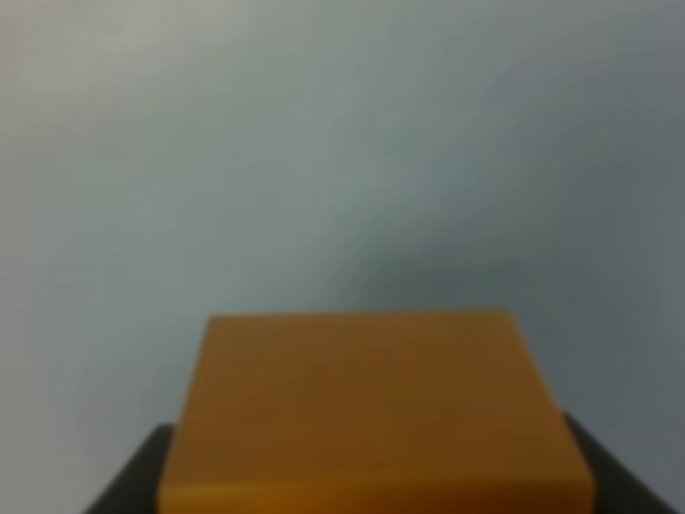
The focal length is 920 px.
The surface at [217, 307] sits 21.0 cm from the camera.
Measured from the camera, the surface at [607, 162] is 20.5 cm away.
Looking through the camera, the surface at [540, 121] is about 20.2 cm away.
